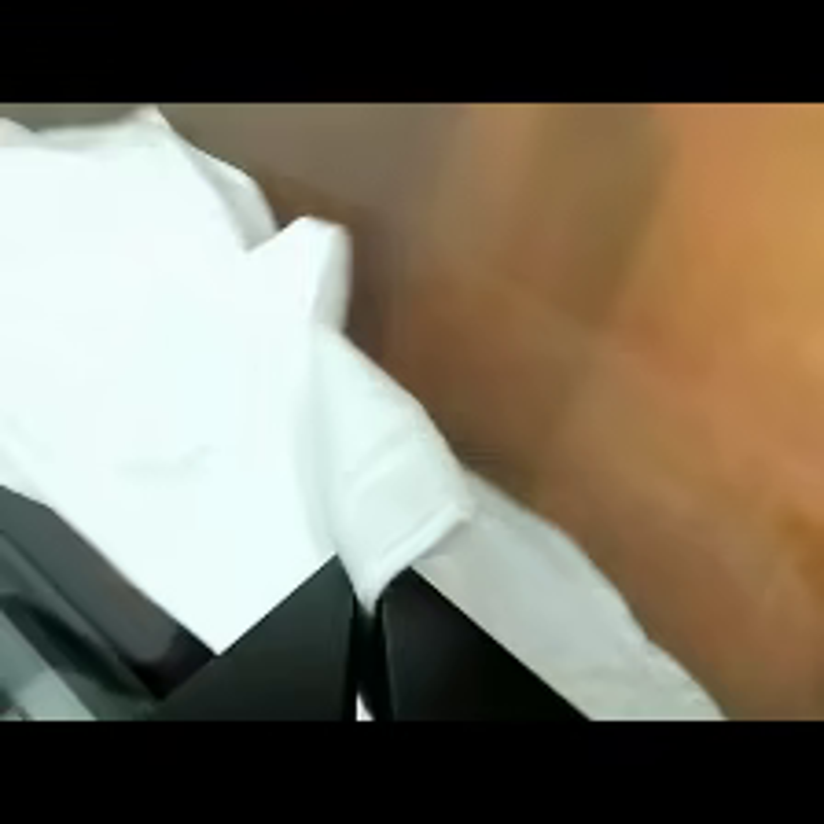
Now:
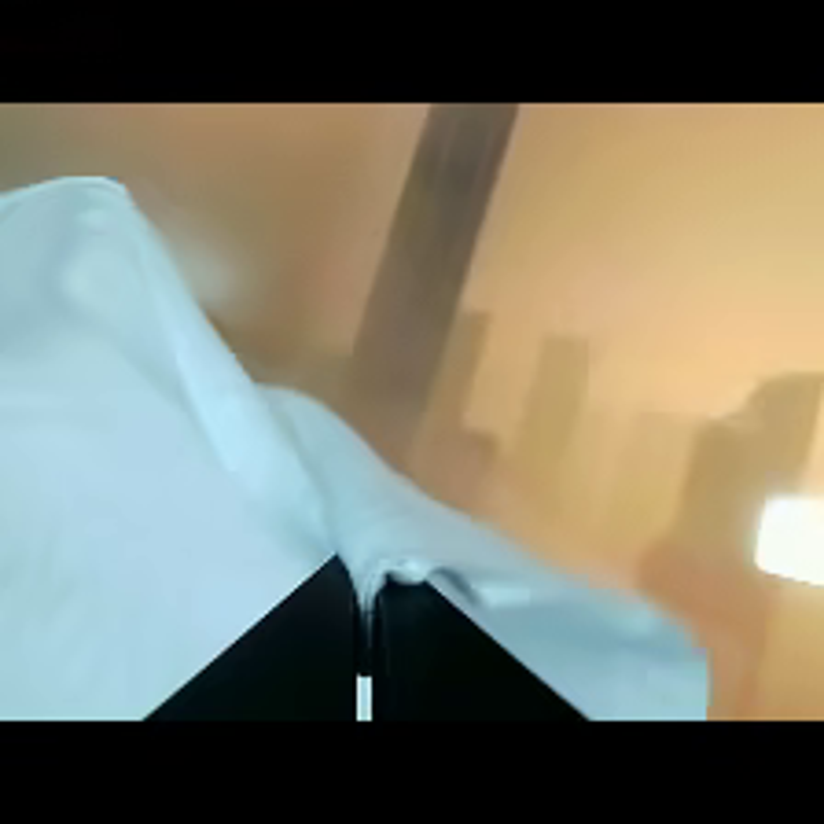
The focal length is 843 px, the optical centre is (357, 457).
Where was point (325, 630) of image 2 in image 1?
on the gripper
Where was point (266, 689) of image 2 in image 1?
on the gripper
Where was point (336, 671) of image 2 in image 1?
on the gripper
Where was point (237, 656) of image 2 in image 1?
on the gripper
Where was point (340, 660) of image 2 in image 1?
on the gripper
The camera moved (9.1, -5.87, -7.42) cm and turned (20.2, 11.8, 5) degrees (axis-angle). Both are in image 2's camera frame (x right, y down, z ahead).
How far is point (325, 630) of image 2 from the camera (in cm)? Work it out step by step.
Match in image 1: it moves with the camera, so can't triangulate
Depth ≈ 14.9 cm
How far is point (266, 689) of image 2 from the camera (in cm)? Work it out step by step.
Match in image 1: it moves with the camera, so can't triangulate
Depth ≈ 12.8 cm
